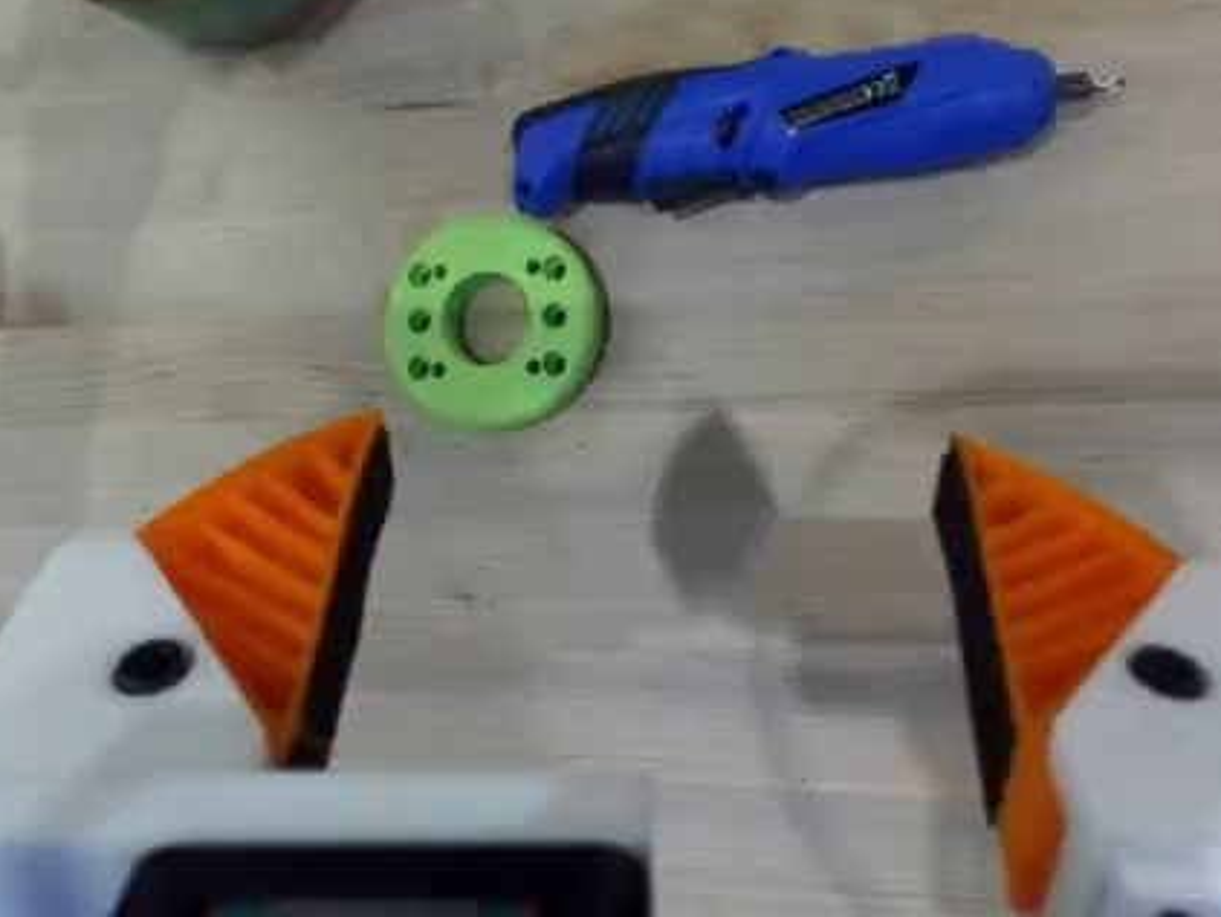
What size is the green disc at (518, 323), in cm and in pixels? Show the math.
True span ≈ 9.1 cm
Opposite edges: (386, 323), (603, 323)
Span in the image = 603 - 386 = 217 px
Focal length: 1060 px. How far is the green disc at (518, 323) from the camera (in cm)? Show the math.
Depth = focal length × true span / span in the image = 1060 × 9.1 / 217 = 44.5 cm
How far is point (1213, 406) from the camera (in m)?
0.385
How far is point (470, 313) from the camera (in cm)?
44.6
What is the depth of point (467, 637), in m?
0.438
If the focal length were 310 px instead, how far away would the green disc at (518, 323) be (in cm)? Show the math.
Depth = focal length × true span / span in the image = 310 × 9.1 / 217 = 13.0 cm
